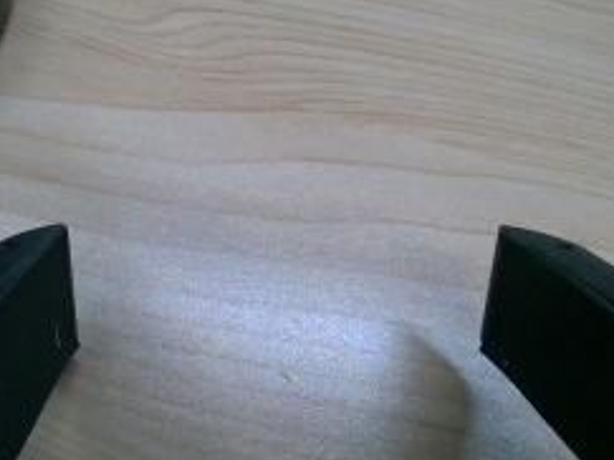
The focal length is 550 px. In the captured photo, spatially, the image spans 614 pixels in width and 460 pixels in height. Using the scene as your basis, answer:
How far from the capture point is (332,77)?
148 mm

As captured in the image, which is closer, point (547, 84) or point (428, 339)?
point (428, 339)

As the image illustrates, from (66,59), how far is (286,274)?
81 mm

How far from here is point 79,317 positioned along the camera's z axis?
4.02 inches

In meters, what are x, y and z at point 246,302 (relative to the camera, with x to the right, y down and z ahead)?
(-0.013, 0.015, 0.111)

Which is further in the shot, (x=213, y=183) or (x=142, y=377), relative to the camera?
(x=213, y=183)

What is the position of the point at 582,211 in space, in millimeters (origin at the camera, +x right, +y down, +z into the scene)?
(65, -5, 140)

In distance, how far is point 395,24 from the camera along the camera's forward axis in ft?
0.539

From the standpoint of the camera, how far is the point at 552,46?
0.171 m

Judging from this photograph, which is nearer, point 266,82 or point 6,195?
point 6,195

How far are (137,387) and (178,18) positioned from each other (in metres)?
0.103

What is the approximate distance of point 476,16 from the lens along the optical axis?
0.172 meters

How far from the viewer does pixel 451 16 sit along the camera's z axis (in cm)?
17.0

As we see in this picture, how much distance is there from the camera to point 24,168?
4.58 inches

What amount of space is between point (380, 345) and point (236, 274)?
32mm

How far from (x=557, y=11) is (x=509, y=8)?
1.6 cm

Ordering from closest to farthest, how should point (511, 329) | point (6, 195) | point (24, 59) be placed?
1. point (511, 329)
2. point (6, 195)
3. point (24, 59)

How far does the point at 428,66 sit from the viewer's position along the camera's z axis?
157 millimetres

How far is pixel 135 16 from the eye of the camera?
14.7 cm

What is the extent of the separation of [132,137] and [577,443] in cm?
10.3

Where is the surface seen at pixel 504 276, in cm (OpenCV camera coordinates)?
(3.0, 0.7, 9.1)

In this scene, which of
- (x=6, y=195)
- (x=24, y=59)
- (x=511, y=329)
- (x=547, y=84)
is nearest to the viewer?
(x=511, y=329)

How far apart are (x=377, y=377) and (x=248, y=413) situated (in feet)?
0.085
